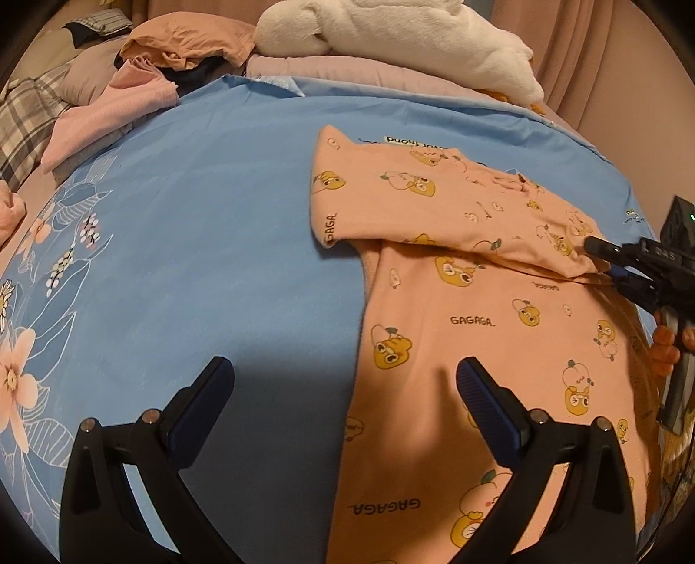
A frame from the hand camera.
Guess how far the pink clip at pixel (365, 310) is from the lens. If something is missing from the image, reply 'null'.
null
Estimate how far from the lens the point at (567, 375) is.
about 128mm
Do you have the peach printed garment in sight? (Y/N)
Y
